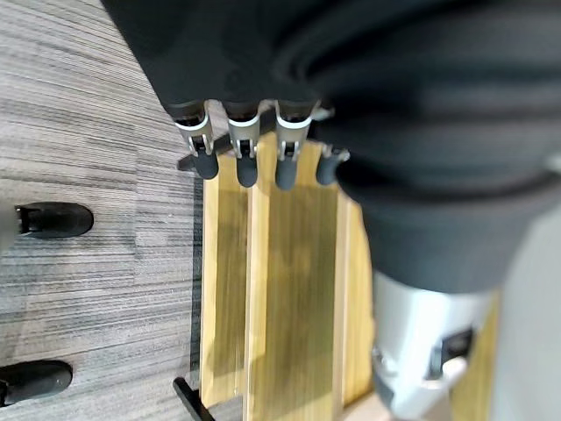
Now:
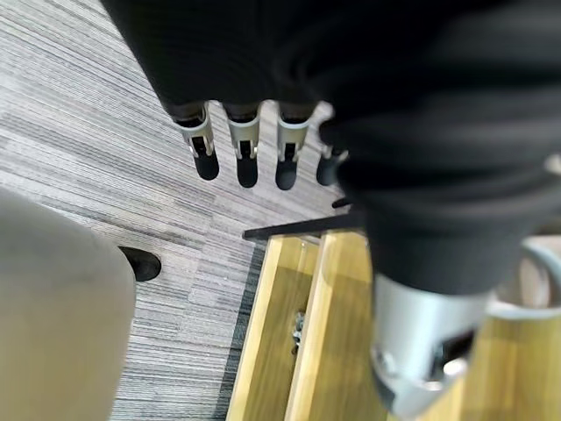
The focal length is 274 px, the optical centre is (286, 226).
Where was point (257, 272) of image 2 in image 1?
[201, 202]
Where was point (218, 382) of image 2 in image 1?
[188, 312]
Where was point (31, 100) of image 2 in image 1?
out of view
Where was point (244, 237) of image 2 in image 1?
[180, 167]
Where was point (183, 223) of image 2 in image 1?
[104, 163]
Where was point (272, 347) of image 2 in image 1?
[231, 269]
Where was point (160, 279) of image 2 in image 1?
[98, 229]
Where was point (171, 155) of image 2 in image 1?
[63, 83]
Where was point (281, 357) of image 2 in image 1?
[243, 276]
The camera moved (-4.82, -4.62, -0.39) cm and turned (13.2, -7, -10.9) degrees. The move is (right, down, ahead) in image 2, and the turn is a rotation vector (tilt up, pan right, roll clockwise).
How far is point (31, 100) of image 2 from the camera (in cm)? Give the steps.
Same point in image 1: out of view, so can't triangulate
Depth ≈ 50.8 cm
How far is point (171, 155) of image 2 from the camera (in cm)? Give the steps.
Same point in image 1: (63, 83)
Lens distortion: small
With the camera's turn undone = (63, 83) rotated by (-13.2, 7, 10.9) degrees = (151, 134)
Parallax in y = 134 - 155 = -21 px
Pixels from centre = 134 - 226 = -92 px
Depth = (focal length · move down - pixels from centre · move ahead) / parallax = (274 · (-4.62) - (-92) · (-0.39)) / (-21) = (-1265.88 - 35.88) / (-21) = -1301.76 / (-21) = 62.0 cm
